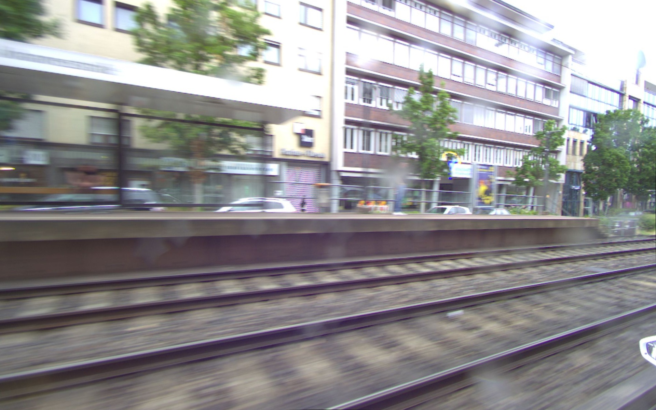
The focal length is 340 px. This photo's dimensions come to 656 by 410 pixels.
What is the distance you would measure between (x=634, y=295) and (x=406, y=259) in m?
4.35

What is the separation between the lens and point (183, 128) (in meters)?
15.4

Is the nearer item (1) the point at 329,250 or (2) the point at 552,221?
(1) the point at 329,250

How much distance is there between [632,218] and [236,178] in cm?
2358

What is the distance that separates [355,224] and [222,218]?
11.3ft

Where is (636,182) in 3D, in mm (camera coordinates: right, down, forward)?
(34672, -2684, 38134)

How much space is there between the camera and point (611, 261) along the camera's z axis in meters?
9.28

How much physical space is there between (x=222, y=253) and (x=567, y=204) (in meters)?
43.1

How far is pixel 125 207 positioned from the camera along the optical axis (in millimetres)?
7371

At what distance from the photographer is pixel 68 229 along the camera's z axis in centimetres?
577

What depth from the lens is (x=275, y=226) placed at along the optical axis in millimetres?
7615

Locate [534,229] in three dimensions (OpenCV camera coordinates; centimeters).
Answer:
(860, 90, 1421)

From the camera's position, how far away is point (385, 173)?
24.0m

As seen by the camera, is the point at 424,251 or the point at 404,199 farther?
the point at 404,199

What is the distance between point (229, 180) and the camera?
19.5 metres

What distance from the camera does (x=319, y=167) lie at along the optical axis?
75.3 ft

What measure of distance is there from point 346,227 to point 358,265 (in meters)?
1.32

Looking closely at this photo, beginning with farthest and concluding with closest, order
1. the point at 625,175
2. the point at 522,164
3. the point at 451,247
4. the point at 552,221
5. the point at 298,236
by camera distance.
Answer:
the point at 625,175, the point at 522,164, the point at 552,221, the point at 451,247, the point at 298,236

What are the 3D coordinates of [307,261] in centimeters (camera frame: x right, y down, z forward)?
(-51, 114, 738)

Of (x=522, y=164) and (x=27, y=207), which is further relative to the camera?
(x=522, y=164)

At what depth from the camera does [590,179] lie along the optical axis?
4098cm

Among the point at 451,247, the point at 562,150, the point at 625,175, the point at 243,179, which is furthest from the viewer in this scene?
the point at 625,175

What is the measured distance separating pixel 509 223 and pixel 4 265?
44.8ft
